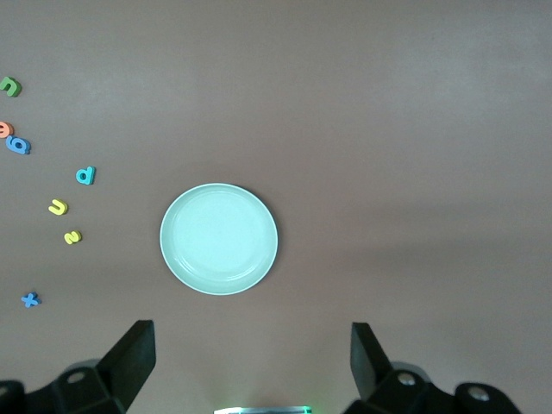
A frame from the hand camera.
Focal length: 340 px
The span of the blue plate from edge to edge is 8 inches.
